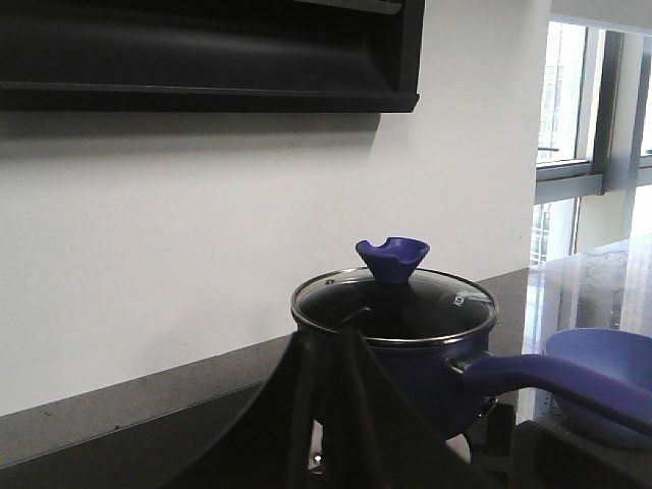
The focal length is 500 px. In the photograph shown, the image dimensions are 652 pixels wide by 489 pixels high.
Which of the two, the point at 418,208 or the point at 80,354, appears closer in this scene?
the point at 80,354

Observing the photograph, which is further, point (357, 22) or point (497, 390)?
point (357, 22)

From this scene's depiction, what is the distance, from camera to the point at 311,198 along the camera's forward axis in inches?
25.79

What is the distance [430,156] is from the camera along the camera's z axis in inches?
29.86

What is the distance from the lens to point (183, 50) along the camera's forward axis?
1.633ft

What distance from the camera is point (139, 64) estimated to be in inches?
18.63

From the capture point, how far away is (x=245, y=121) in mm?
584

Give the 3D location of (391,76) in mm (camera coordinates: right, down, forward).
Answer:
(81, -182, 622)

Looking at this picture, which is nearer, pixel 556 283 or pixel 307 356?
pixel 307 356

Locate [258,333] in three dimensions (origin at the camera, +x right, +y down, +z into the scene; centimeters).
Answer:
(-8.9, 14.3, 65.5)

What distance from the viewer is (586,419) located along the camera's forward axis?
49.2 centimetres

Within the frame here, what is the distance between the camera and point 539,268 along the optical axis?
943 millimetres

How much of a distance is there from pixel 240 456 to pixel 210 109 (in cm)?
47.0

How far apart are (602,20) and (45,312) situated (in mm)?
1116

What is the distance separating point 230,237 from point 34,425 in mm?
271

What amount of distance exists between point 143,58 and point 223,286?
0.273 meters

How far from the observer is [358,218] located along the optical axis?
0.706 meters
